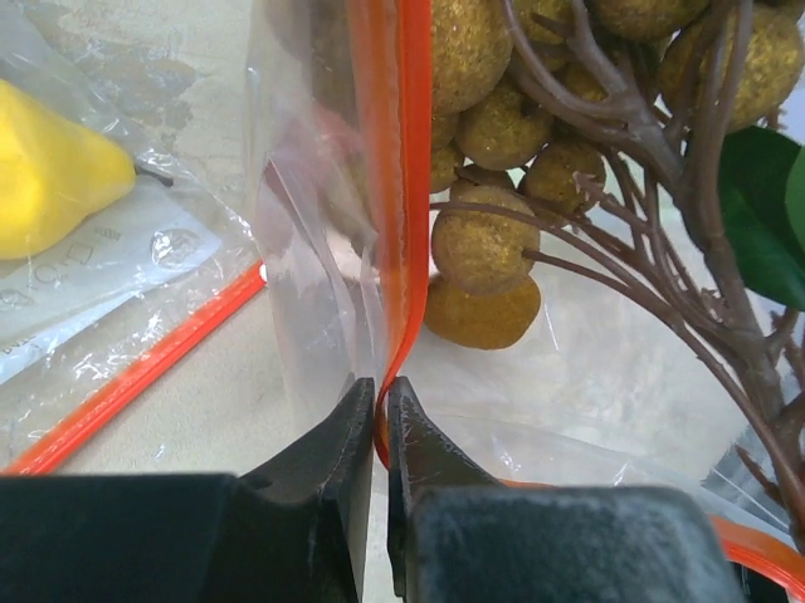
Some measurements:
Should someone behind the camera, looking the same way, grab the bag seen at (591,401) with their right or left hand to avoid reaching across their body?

right

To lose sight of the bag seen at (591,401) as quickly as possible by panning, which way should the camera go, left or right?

left

